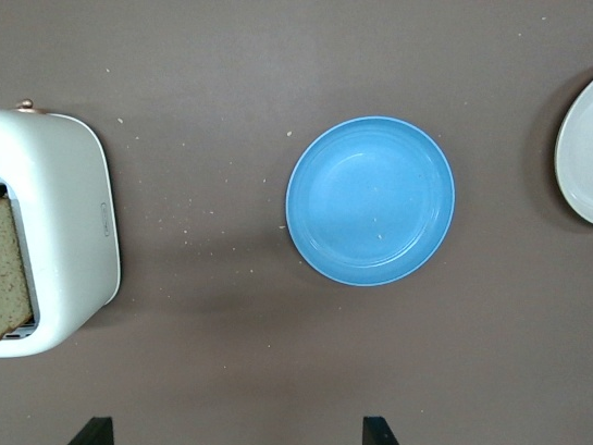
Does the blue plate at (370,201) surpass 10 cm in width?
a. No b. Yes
b.
